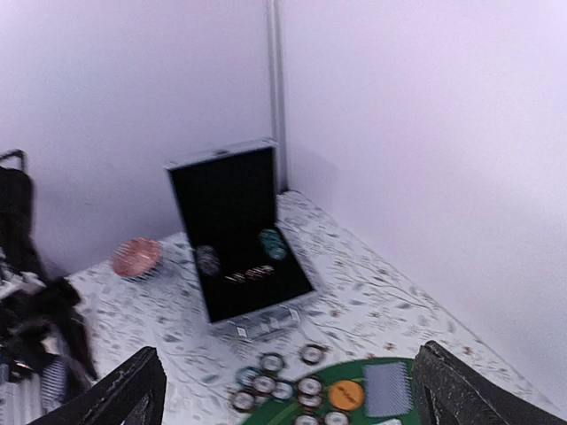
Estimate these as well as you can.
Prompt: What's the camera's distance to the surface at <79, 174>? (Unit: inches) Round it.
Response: I'd estimate 23 inches.

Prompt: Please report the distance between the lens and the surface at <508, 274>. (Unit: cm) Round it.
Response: It's about 36 centimeters away.

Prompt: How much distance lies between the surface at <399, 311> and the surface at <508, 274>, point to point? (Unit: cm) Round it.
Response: Roughly 21 centimeters.

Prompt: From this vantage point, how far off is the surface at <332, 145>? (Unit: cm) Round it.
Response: That's 64 centimeters.

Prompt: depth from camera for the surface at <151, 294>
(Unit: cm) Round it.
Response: It's 56 centimeters away.

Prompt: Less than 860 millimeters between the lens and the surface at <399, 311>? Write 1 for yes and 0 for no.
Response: 1

